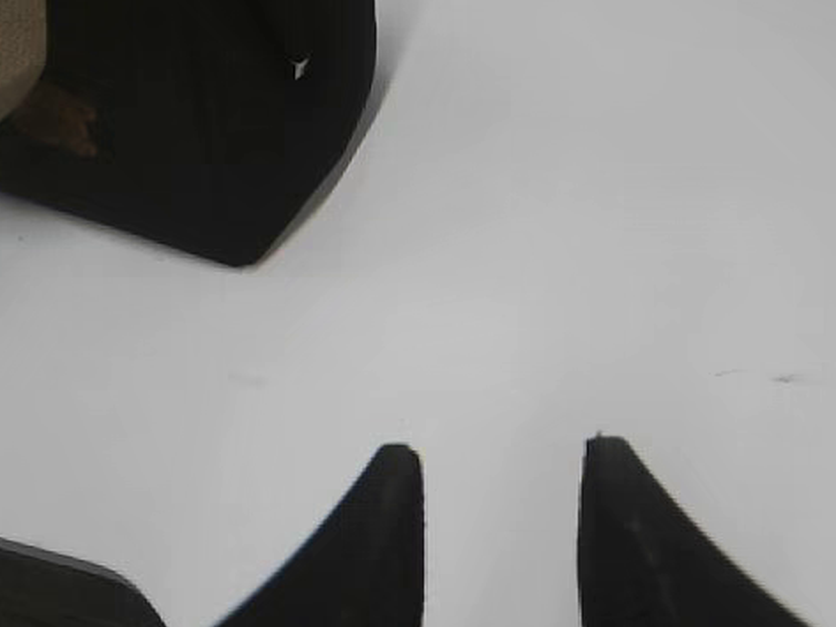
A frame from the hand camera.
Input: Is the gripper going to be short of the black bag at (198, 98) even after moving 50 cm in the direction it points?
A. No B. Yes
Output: A. No
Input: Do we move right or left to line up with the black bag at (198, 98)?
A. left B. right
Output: A. left
